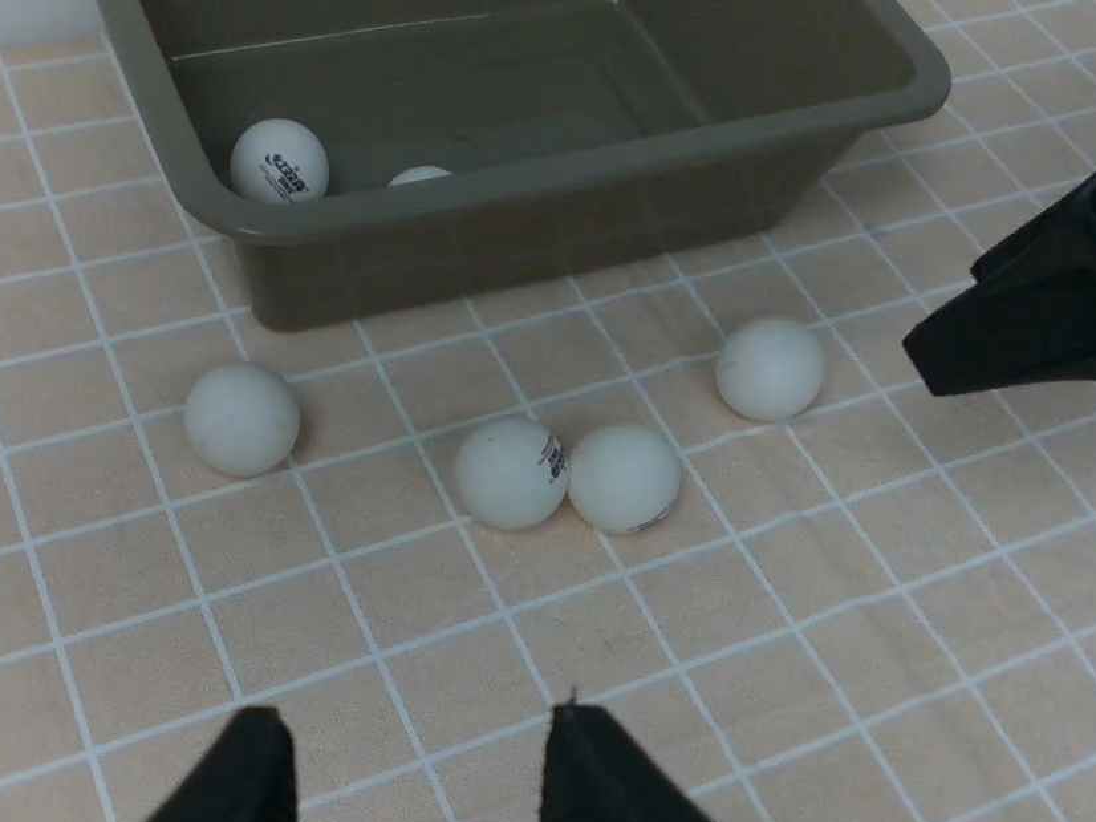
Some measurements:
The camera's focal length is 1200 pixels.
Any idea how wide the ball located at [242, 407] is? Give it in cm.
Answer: Around 3.9 cm across.
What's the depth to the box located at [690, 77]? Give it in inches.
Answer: 22.7 in or so.
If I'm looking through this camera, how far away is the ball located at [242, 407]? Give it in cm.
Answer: 40.3 cm or so.
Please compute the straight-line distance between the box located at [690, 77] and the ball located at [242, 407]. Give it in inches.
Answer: ~12.2 in
